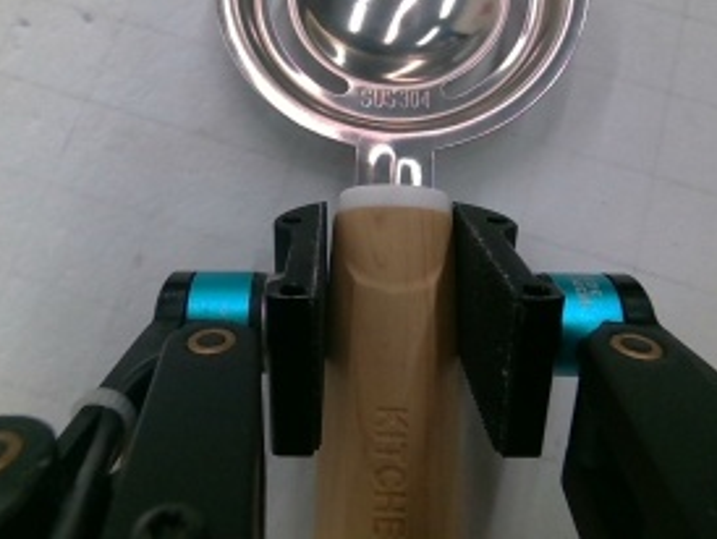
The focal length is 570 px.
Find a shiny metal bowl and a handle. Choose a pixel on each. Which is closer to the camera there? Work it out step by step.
Shiny metal bowl: pixel (401, 14), depth: about 10.2 cm
Handle: pixel (391, 493), depth: about 7.6 cm
Comparison: 7.6 < 10.2
Closer to the camera: handle
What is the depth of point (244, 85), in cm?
12.4
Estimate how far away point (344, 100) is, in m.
0.099
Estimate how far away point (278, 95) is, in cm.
9.9
